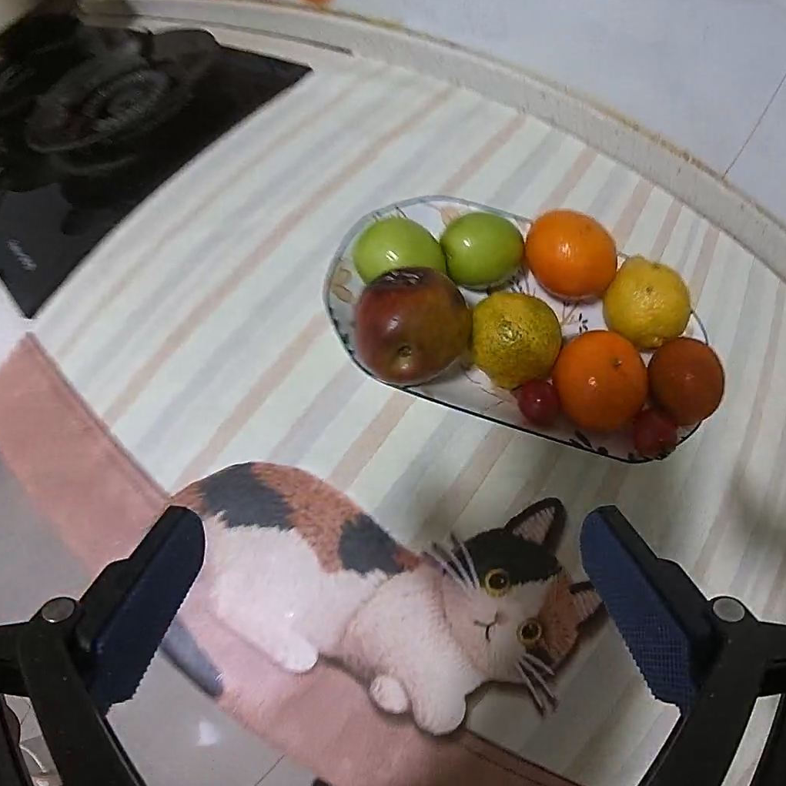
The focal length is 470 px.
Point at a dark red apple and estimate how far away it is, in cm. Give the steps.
Position in the image: (412, 324)
Edge pixels: (352, 326), (473, 326)
Apparent size = 473 - 352 = 121 px
True size ~ 6.4 cm
Depth = focal length * true size / apparent size = 470 * 6.4 / 121 = 24.9 cm
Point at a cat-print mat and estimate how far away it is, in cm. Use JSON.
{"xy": [387, 574], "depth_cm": 25.9}
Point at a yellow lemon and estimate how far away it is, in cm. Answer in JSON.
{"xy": [649, 305], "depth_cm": 25.8}
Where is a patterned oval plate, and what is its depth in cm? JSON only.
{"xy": [342, 291], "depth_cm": 30.5}
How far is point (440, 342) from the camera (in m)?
0.246
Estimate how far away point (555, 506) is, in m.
0.273
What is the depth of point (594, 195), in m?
0.372
